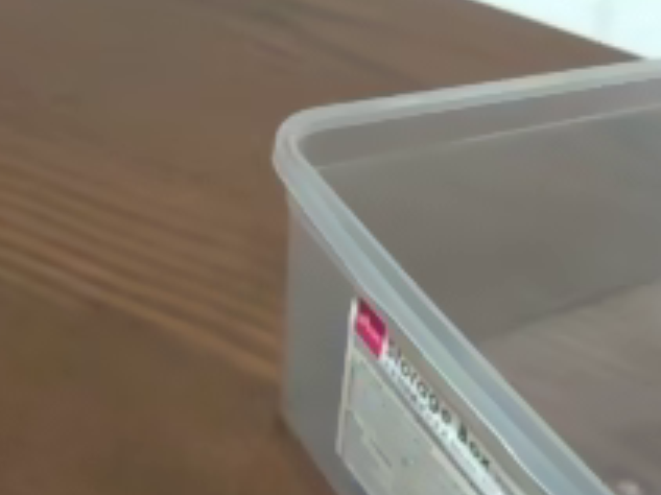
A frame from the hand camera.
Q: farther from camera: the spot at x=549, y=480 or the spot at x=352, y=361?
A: Given the spot at x=549, y=480 and the spot at x=352, y=361, the farther one from the lens is the spot at x=352, y=361.
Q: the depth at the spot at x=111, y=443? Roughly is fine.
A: The picture puts the spot at x=111, y=443 at a depth of 31 cm.
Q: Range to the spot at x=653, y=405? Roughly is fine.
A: The range from the camera to the spot at x=653, y=405 is 35 cm.
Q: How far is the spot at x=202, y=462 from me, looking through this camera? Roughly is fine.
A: The spot at x=202, y=462 lies at roughly 31 cm from the camera.
